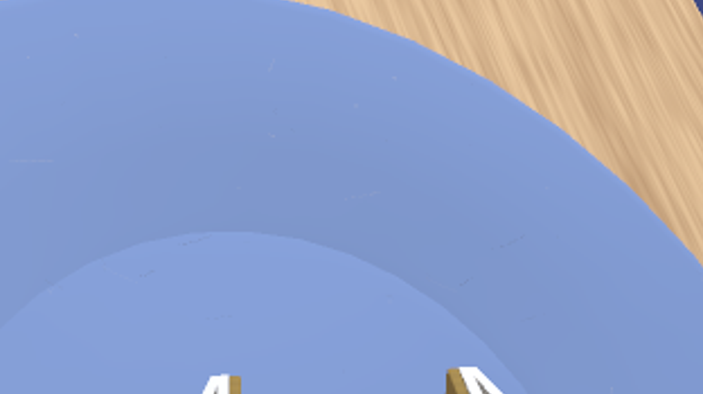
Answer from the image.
The plate at pixel (55,311) and the point at (638,3) differ in depth, and the closer of them is the plate at pixel (55,311).
The camera is separated from the point at (616,221) by 24 centimeters.
The actual distance between the plate at pixel (55,311) and the point at (3,323) is close to 1 centimeter.
In camera coordinates, the point at (3,323) has a depth of 18 centimeters.
Relative to the camera, the point at (226,255) sits at a depth of 21 centimeters.
Measured from the camera, the point at (239,334) is 20 centimeters away.
Taking depth into account, the point at (638,3) and the point at (239,334) are 20 centimeters apart.
